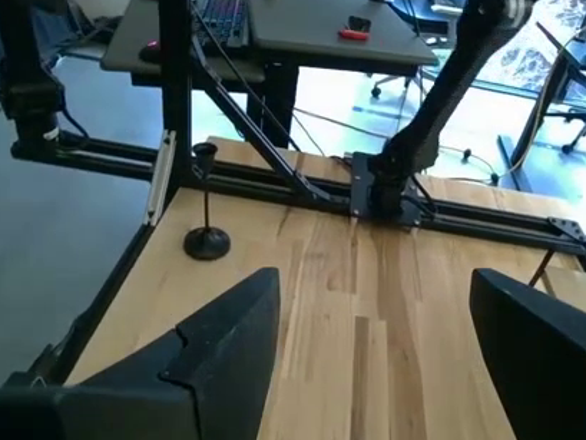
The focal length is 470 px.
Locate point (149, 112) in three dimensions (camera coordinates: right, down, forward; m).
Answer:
(-0.855, -0.651, 2.888)

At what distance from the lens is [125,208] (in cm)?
210.1

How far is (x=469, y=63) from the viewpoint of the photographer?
581 mm

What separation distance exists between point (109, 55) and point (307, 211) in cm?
63.3

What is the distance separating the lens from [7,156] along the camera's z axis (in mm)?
2315

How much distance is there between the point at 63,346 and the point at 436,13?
332.9 centimetres

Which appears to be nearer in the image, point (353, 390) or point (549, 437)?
point (549, 437)

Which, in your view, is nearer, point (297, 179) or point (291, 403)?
point (291, 403)

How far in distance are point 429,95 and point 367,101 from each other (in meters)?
2.855

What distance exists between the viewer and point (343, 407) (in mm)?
543

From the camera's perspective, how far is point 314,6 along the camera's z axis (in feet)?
4.380

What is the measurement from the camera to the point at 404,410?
0.546m

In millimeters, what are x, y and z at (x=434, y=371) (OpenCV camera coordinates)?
(185, 197, 592)

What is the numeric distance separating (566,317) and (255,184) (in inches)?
30.61

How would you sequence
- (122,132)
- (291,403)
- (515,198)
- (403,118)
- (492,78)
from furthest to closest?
(492,78), (403,118), (122,132), (515,198), (291,403)

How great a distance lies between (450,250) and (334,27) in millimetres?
720

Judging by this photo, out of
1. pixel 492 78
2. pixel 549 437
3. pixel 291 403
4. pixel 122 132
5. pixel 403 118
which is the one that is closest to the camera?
pixel 549 437

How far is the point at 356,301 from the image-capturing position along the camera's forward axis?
67.5 cm

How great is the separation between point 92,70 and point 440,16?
242.9 cm

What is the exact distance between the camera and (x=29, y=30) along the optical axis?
69.8 centimetres

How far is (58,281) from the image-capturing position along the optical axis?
1.745 metres

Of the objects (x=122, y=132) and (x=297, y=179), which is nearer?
(x=297, y=179)

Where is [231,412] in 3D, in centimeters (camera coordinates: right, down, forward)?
(-0.9, 3.0, 7.4)
